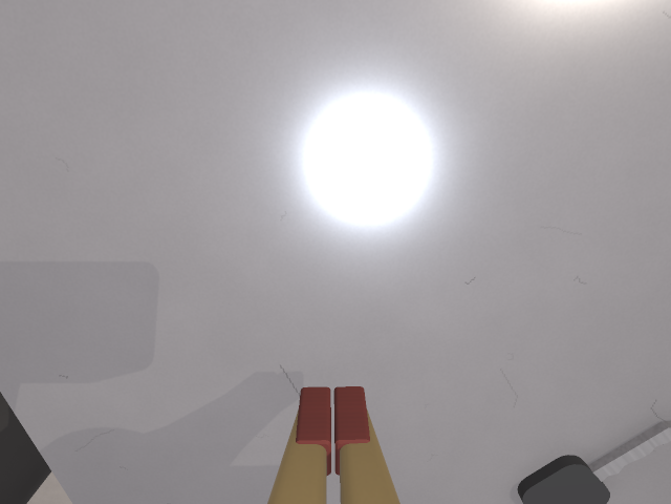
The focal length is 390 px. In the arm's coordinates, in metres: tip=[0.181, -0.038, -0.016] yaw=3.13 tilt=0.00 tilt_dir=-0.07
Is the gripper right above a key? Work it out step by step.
Key: at (586, 479)
Going straight down, the gripper lands at: (332, 346)
Error right in the image ≈ 0.085 m
Error up in the image ≈ -0.049 m
Image right, in the arm's axes = (cos(yaw), sin(yaw)) = (cos(3.13), sin(3.13)) = (-1.000, 0.012)
Image up, in the arm's axes = (-sin(yaw), cos(yaw)) = (-0.012, -1.000)
Move = error right × image right + error up × image up = 0.085 × (-1.000, 0.012) + (-0.049) × (-0.012, -1.000) = (-0.084, 0.050) m
New position = tip + move = (0.181, -0.038) + (-0.084, 0.050) = (0.097, 0.012) m
Length of the move = √((-0.084)² + 0.050²) = 0.098 m
Lined up (within 0.02 m)? 0.098 ≥ 0.02, so no
